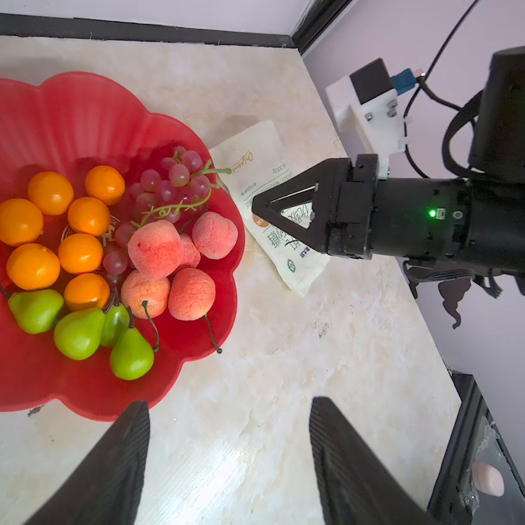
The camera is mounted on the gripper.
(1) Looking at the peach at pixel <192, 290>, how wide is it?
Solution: ~3.8 cm
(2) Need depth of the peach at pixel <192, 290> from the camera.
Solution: ~24.4 cm
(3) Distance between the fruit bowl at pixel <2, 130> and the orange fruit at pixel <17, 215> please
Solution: ~6.0 cm
